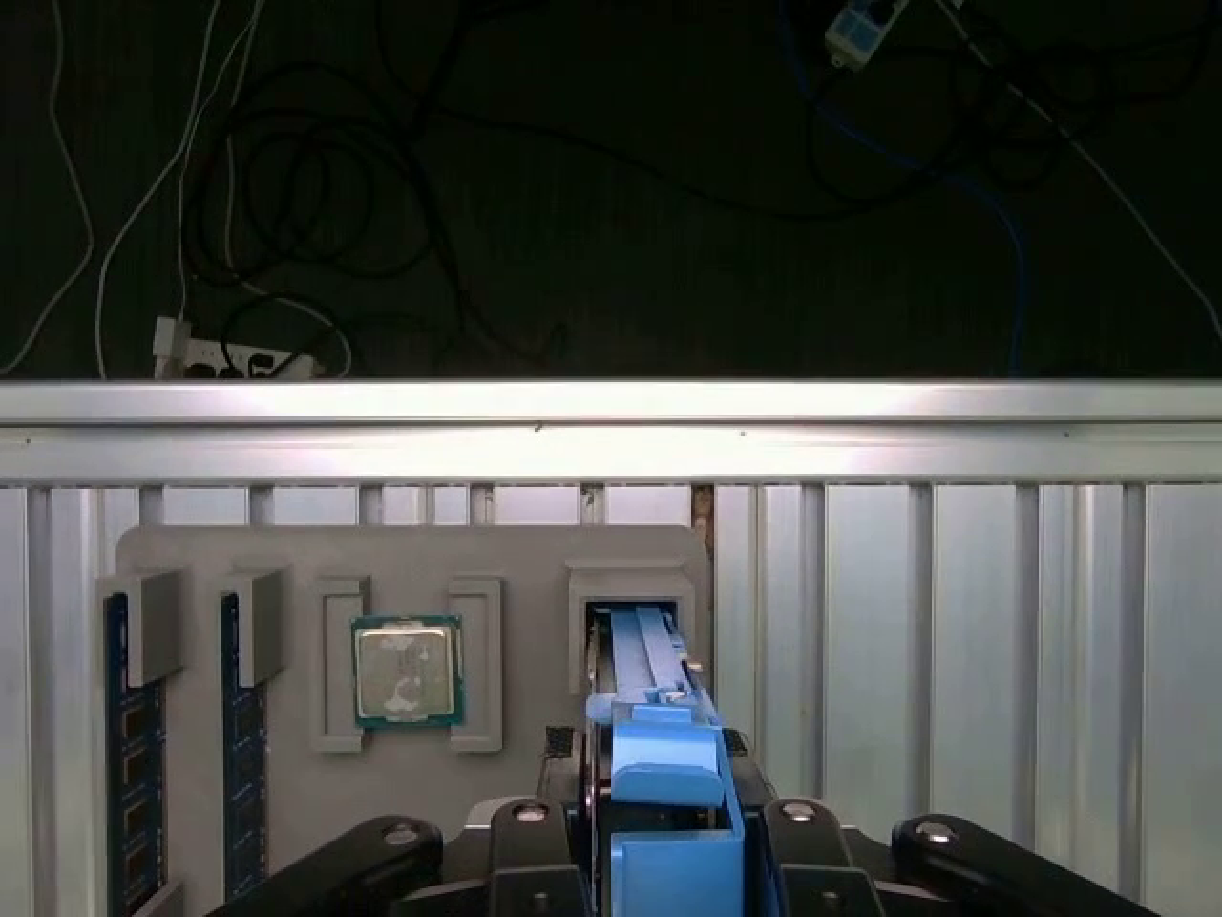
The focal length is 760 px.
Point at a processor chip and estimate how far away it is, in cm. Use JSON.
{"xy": [405, 669], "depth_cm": 25.2}
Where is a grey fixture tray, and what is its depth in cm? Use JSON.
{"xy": [518, 558], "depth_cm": 26.4}
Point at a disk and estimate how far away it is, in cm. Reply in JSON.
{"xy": [648, 660], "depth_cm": 18.5}
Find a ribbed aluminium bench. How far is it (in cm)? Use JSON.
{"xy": [955, 652], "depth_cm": 27.6}
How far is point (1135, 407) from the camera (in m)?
0.273
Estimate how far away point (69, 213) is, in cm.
110.5
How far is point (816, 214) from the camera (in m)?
1.099
